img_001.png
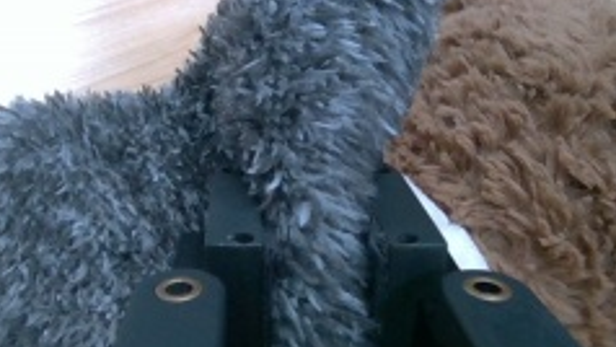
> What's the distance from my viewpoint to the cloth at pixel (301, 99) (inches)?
3.9
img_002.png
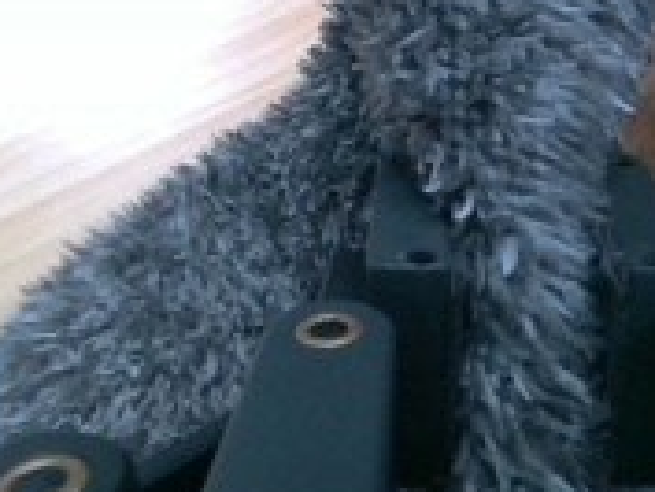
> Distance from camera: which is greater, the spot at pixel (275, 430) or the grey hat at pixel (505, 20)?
grey hat at pixel (505, 20)
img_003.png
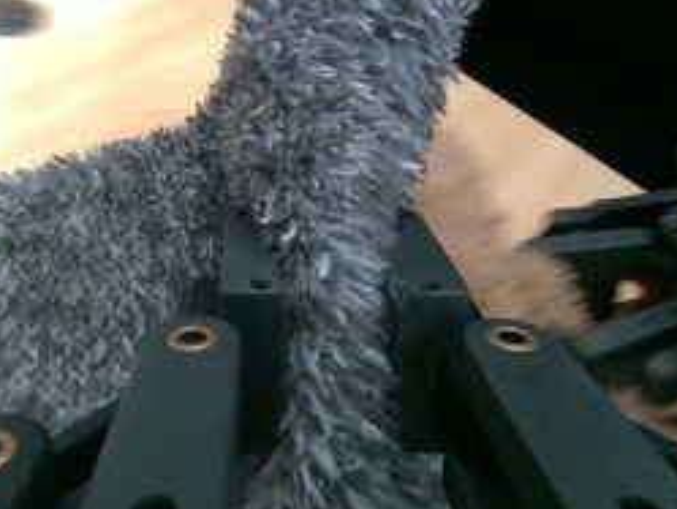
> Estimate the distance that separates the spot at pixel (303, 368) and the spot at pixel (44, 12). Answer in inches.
15.5
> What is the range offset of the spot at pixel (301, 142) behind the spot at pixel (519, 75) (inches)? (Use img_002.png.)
1.3
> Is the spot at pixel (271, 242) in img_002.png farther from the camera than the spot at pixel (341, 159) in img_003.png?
yes
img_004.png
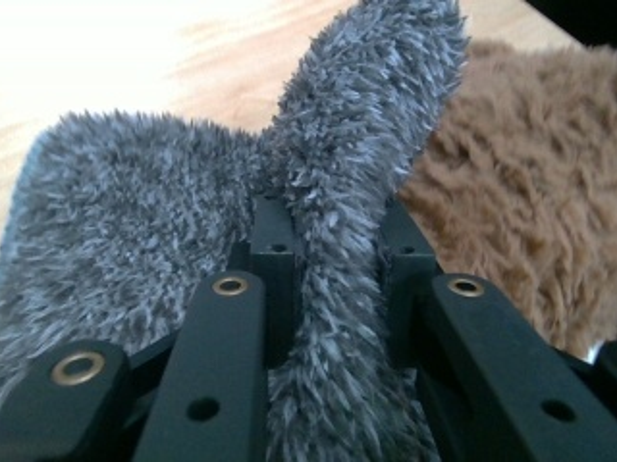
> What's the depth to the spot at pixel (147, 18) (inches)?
11.5
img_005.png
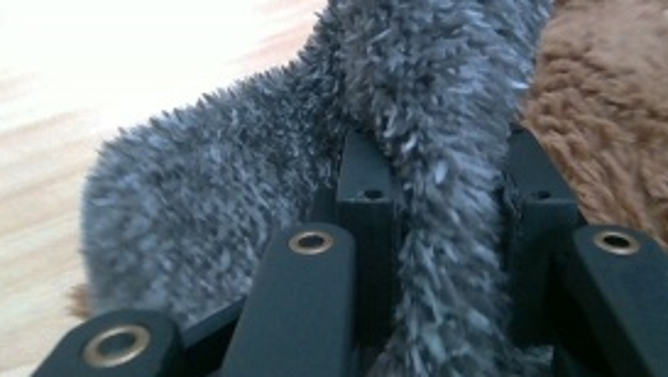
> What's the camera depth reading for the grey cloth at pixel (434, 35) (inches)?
3.7
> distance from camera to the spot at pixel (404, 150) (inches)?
3.6
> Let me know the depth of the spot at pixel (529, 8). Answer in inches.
3.8
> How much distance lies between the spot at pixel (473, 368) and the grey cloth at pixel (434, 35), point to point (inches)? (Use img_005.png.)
2.3
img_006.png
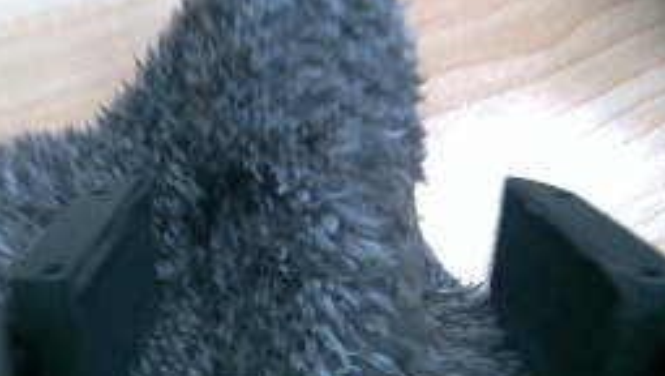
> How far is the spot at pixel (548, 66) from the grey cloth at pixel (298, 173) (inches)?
3.9
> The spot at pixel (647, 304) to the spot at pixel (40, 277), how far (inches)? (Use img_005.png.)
8.9
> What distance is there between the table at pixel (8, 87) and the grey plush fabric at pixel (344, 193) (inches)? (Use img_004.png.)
9.6
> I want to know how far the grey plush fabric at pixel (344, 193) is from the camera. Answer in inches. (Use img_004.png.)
3.6
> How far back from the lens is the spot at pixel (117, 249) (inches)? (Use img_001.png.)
4.4
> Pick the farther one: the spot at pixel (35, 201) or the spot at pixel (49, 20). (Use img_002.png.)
spot at pixel (49, 20)
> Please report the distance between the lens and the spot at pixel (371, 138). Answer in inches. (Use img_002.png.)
4.6
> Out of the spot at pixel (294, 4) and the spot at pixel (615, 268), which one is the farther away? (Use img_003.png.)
spot at pixel (615, 268)
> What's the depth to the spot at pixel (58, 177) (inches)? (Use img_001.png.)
4.6
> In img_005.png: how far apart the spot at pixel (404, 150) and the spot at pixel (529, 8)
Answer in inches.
1.5
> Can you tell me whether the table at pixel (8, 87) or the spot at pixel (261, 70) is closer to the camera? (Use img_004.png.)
table at pixel (8, 87)
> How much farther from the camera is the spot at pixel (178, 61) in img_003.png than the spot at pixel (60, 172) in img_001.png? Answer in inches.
10.6
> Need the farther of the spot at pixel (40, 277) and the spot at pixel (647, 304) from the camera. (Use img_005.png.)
spot at pixel (40, 277)
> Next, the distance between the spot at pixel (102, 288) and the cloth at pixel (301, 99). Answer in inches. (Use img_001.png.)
2.1
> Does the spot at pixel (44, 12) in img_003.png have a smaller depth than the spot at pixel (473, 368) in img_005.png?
no
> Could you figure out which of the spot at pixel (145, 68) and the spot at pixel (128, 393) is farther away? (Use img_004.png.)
spot at pixel (145, 68)
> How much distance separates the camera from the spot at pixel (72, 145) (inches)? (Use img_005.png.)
10.4
